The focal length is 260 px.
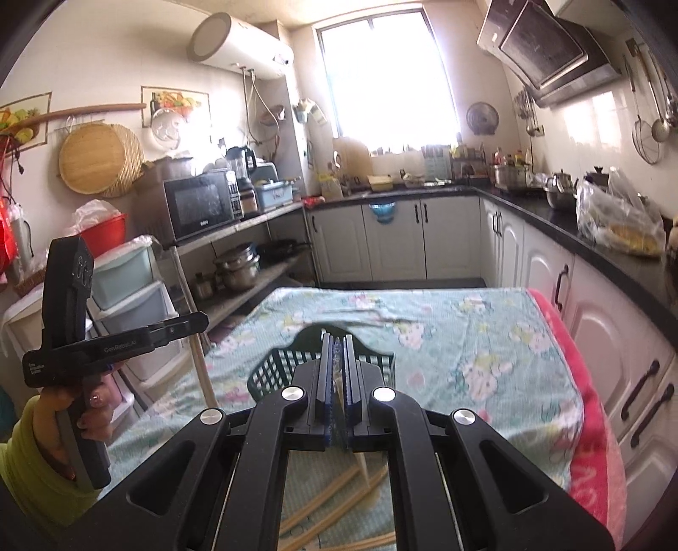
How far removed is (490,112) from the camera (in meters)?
1.562

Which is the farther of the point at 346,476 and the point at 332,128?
the point at 332,128

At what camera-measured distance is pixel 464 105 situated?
1656 millimetres

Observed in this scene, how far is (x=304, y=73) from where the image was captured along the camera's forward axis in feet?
6.344

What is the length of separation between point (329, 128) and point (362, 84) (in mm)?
574

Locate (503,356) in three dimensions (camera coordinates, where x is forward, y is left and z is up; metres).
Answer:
(0.386, -0.301, -0.140)

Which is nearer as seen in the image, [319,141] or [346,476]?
[346,476]

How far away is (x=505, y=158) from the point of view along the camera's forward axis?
1.467 m

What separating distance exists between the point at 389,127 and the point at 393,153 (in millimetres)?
267

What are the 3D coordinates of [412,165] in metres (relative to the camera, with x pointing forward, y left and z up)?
(2.029, -0.650, 0.971)

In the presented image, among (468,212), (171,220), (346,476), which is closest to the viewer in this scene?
(346,476)

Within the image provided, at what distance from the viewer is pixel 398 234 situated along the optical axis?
176.5 centimetres

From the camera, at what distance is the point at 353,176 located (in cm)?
220.0

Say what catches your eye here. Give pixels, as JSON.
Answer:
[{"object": "yellow-green sleeve", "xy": [29, 466]}]

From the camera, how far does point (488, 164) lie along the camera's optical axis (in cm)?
171.2

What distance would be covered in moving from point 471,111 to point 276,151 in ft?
5.646

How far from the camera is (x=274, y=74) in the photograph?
5.395ft

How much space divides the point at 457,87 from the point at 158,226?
2.402 meters
